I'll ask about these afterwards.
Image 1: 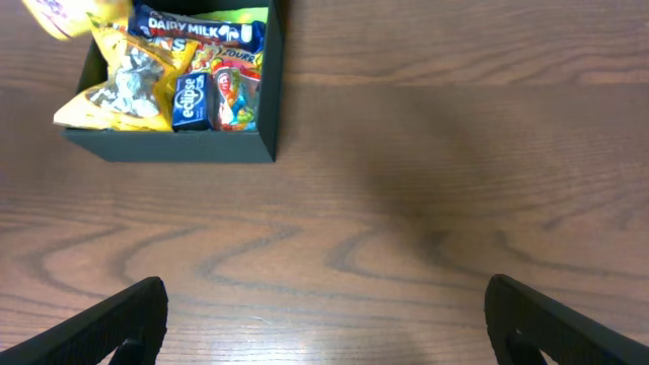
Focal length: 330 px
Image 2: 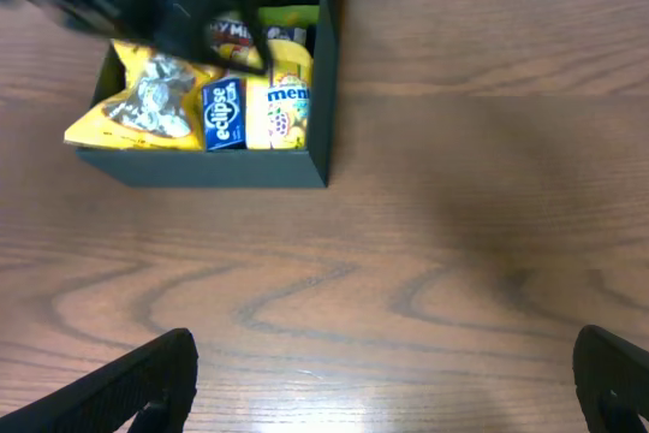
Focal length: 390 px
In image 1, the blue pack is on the left.
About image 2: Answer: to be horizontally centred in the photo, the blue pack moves right.
